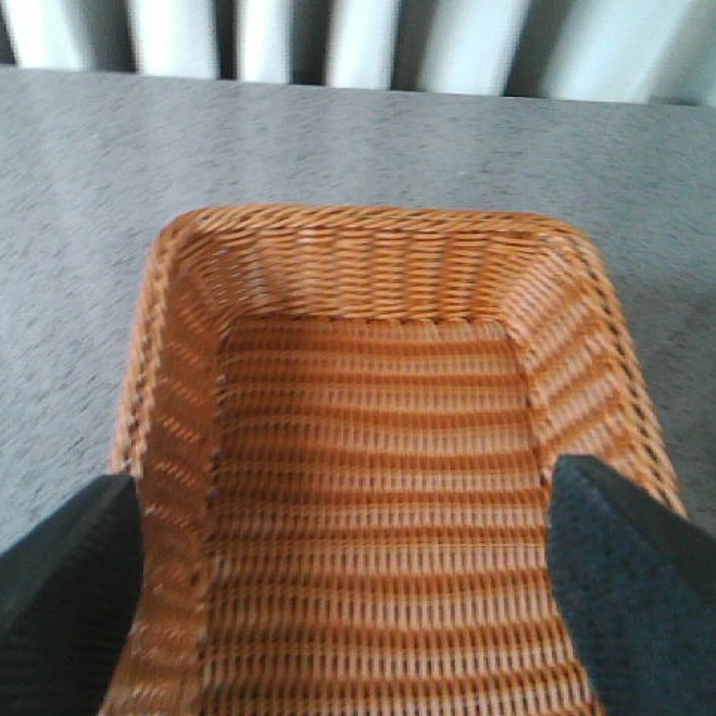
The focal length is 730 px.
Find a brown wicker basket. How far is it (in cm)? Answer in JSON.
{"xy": [360, 387], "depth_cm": 40.2}
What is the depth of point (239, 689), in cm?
30.7
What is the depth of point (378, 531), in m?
0.352
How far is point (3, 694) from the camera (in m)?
0.069
